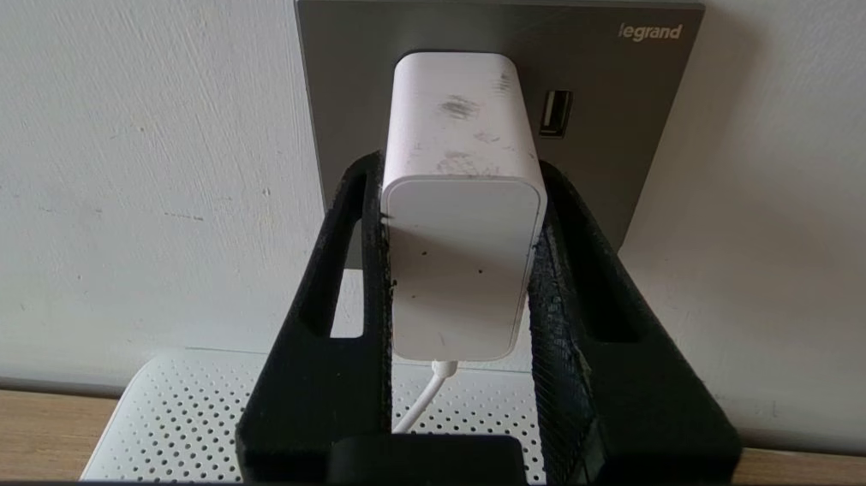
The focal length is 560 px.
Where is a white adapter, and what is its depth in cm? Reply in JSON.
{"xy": [462, 186], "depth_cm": 9.8}
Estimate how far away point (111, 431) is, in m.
0.220
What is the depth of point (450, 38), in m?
0.125
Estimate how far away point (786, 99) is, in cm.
13.5
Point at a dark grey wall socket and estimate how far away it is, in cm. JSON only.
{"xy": [596, 45], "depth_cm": 12.3}
